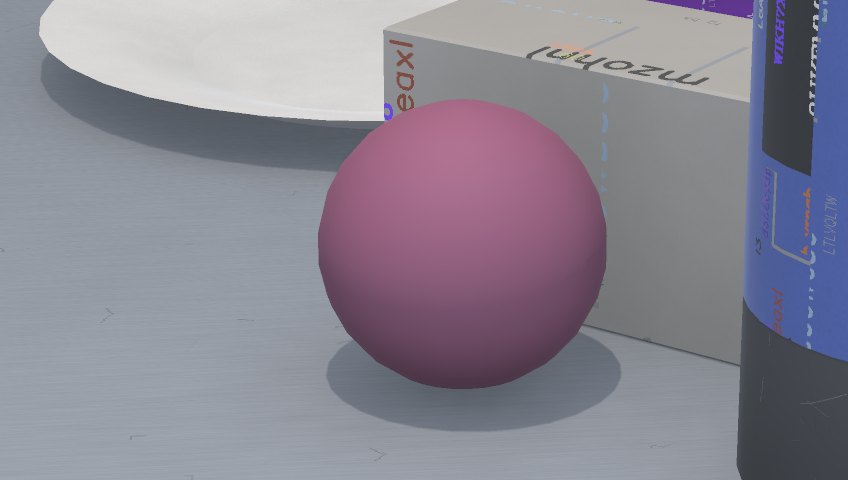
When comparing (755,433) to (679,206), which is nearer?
(755,433)

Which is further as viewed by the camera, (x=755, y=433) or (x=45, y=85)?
(x=45, y=85)

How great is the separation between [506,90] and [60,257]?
13.4 cm

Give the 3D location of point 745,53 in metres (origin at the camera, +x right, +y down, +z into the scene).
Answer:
(0.077, -0.045, 0.639)

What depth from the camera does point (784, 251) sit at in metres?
0.536

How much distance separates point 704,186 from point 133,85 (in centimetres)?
23.0

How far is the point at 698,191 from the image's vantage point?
0.621m

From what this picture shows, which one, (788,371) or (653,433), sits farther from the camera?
(653,433)

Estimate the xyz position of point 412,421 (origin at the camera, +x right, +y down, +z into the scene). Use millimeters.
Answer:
(-3, 41, 601)

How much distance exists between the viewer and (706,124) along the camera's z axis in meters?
0.614

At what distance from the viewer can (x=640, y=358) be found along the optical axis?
634 mm

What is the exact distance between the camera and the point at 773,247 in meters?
0.540

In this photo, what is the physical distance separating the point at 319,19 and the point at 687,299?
30.0cm

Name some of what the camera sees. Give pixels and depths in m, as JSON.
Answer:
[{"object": "ball", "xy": [462, 244], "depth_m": 0.579}]

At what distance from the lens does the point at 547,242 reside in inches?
23.01

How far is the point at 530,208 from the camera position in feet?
1.913

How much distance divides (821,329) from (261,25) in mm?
397

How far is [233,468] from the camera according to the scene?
0.578 metres
